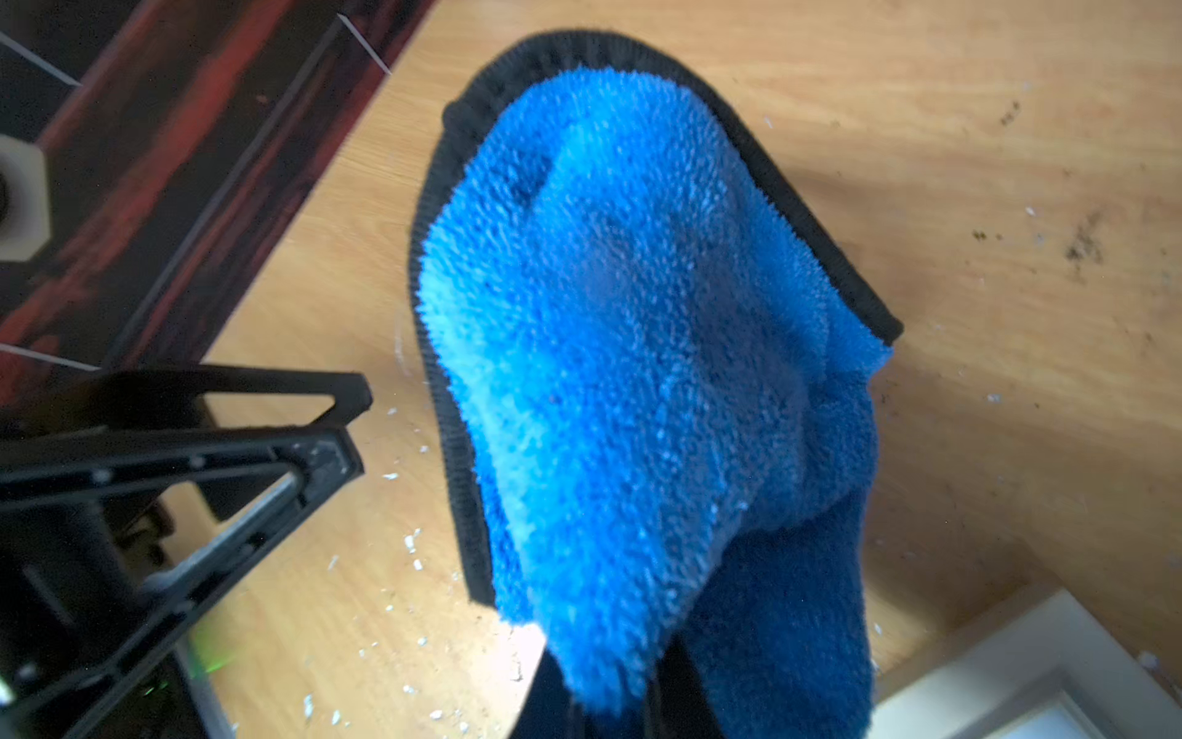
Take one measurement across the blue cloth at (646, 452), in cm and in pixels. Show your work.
Actual size ≈ 10.6 cm
Opposite edges: (633, 704), (667, 81)
Size in the image = √((667 − 633)² + (704 − 81)²) = 624 px
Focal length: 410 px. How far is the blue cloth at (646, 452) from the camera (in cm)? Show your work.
Distance from the camera = focal length × actual size ÷ size in the image = 410 × 10.6 ÷ 624 = 7.0 cm
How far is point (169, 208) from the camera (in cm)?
42.8
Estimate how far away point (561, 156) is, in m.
0.085
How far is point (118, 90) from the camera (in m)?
0.374
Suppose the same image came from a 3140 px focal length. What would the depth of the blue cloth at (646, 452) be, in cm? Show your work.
Distance from the camera = focal length × actual size ÷ size in the image = 3140 × 10.6 ÷ 624 = 53.3 cm
